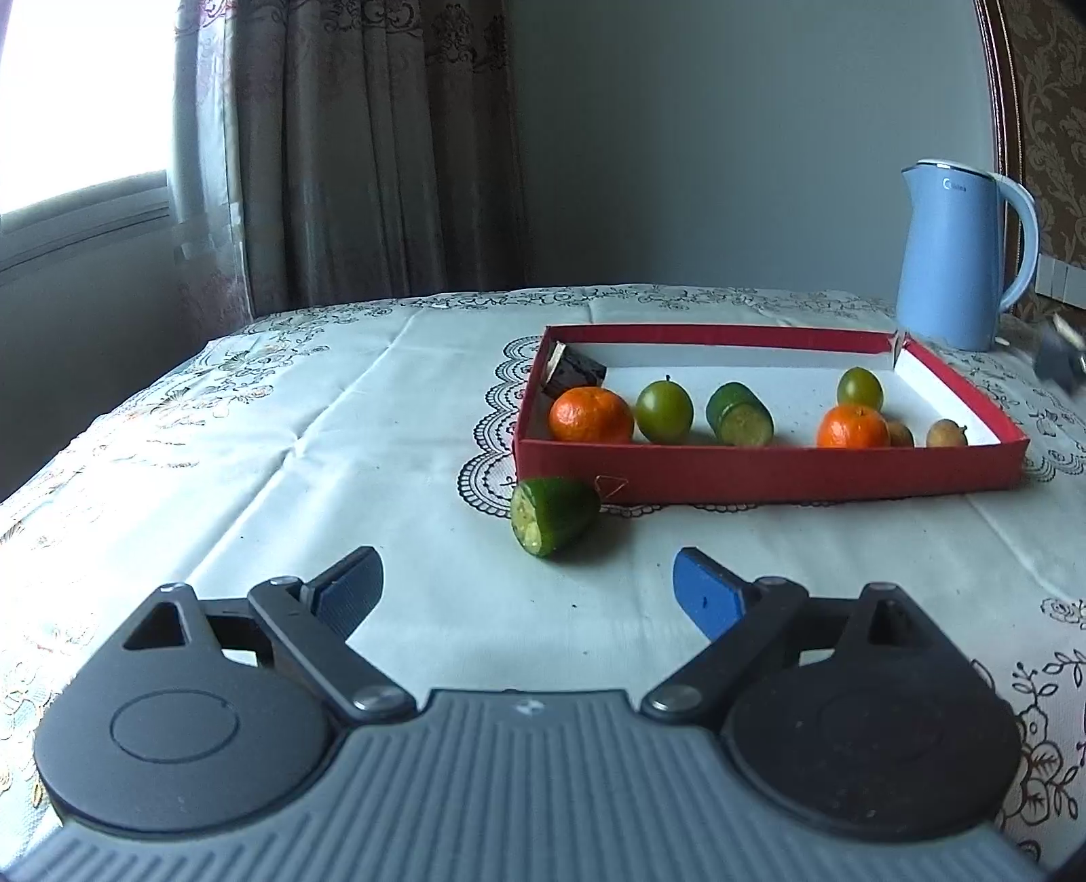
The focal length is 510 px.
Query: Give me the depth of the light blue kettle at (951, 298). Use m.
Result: About 0.432 metres.
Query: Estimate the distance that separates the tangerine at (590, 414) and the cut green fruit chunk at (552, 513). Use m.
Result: About 0.071 metres.
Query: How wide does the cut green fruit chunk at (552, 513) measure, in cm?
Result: About 3.6 centimetres.
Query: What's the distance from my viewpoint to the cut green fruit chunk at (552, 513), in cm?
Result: About 19.9 centimetres.
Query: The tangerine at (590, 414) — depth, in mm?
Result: About 254 millimetres.
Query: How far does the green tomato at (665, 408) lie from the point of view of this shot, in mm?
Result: About 266 millimetres.
